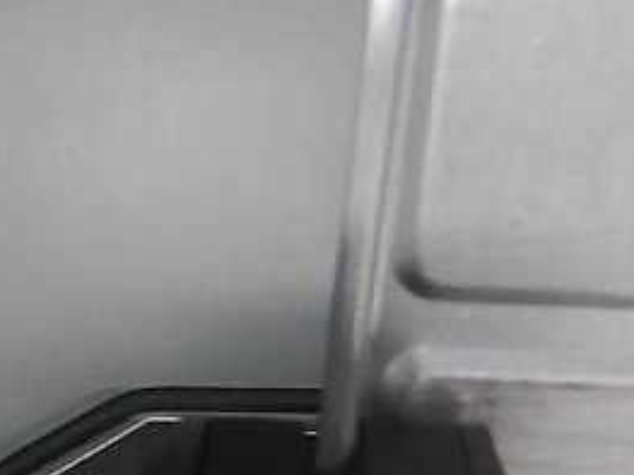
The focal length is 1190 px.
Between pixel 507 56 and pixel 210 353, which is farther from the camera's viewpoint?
pixel 210 353

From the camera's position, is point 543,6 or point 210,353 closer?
point 543,6

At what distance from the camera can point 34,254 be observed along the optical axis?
990 mm

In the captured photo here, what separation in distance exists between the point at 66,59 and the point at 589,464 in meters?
0.882

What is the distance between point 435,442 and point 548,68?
0.141ft

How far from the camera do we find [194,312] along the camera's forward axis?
1.007 m

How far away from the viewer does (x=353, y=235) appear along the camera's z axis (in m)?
0.124

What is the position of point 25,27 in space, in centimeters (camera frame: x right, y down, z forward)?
(-23.5, -16.9, 95.9)

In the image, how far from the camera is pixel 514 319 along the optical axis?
0.136m

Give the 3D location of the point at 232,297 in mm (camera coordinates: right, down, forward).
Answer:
(-72, 51, 1011)

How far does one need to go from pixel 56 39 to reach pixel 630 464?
882mm

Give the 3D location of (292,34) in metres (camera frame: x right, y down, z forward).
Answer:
(-0.021, -0.175, 1.025)

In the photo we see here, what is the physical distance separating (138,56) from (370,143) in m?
0.882

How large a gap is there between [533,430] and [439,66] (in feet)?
0.148

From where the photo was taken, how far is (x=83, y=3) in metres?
0.969

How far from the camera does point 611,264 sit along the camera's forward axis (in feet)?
0.450

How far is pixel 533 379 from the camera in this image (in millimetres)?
138

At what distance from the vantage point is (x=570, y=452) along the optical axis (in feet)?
0.469

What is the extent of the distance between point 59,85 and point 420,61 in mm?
892

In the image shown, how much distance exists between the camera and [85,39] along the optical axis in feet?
3.181
